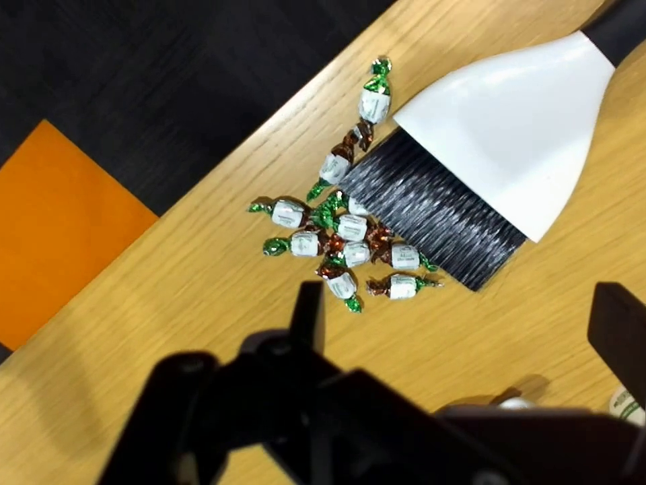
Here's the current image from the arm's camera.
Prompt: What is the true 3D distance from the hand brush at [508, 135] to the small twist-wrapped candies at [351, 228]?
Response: Straight-line distance, the hand brush at [508, 135] to the small twist-wrapped candies at [351, 228]: 133 millimetres.

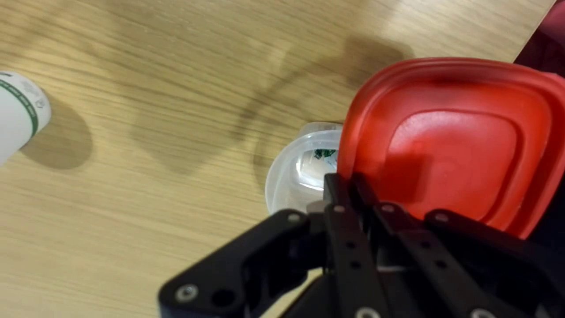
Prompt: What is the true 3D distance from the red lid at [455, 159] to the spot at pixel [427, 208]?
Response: Straight-line distance, the red lid at [455, 159] to the spot at pixel [427, 208]: 33 millimetres.

